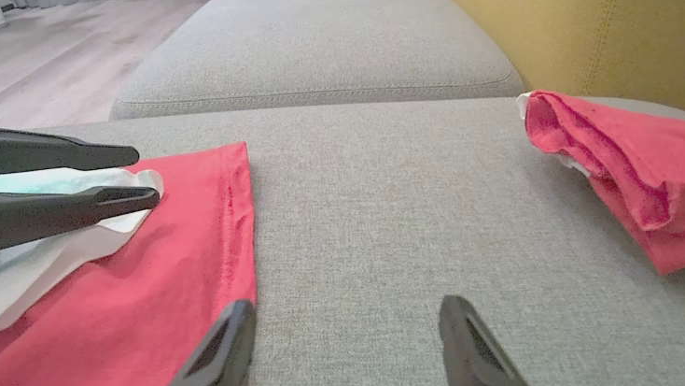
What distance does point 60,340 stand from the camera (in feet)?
0.517

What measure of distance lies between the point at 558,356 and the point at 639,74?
476 millimetres

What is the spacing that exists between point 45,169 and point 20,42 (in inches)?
111.79

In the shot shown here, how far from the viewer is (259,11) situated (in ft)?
2.640

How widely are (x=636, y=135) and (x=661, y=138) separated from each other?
0.47 inches

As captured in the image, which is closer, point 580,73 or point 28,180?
point 28,180

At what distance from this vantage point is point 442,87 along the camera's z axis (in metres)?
0.584

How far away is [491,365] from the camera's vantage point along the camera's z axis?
3.14 inches

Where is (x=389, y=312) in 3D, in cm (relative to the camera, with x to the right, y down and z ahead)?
(2.0, 5.1, 19.2)

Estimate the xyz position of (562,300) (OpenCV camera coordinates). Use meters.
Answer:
(0.096, 0.047, 0.196)

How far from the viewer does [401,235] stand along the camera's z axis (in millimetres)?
236

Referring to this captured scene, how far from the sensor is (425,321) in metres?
0.187

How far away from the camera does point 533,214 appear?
25.0cm

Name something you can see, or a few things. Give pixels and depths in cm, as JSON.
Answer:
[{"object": "grey sofa seat", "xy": [442, 210], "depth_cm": 25.5}, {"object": "wooden floor", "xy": [50, 42], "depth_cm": 246.8}, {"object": "red garment", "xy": [69, 350], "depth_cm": 15.7}, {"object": "white panel", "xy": [23, 276], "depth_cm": 17.9}]

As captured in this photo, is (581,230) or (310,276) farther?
(581,230)

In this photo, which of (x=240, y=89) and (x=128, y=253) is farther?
(x=240, y=89)

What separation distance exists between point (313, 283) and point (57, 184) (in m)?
0.133

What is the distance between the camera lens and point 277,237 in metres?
0.236
